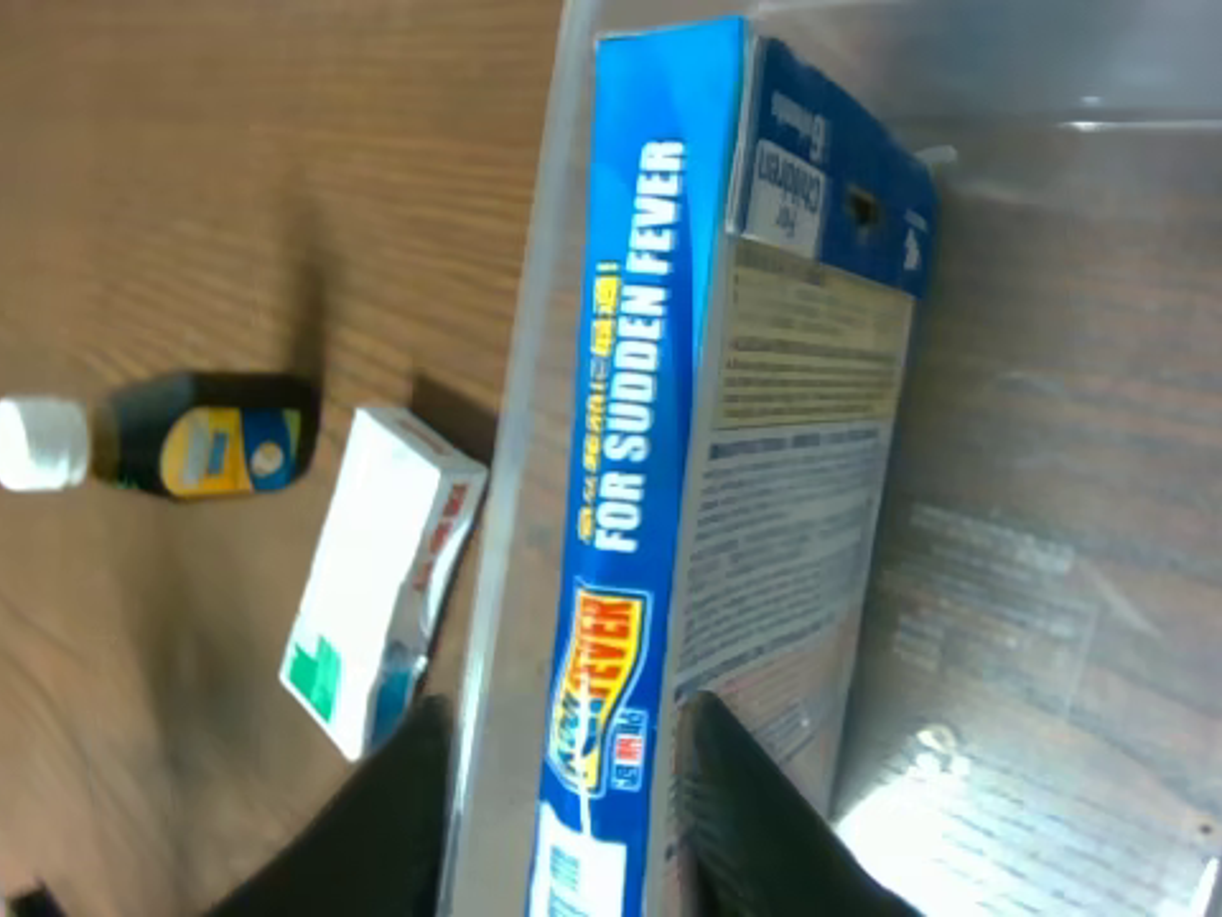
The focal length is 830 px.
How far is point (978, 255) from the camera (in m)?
0.188
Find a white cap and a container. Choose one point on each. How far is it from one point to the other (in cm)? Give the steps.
White cap: at (42, 424), depth ≈ 26.9 cm
Container: at (1116, 752), depth ≈ 17.6 cm
Offset across the image ≈ 30.0 cm
Depth offset = 26.9 − 17.6 = 9.3 cm
Distance = √(offset across the image² + depth offset²) = √(30.0² + 9.3²) = 31.4 cm
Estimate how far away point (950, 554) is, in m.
0.195
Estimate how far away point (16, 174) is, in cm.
54.4
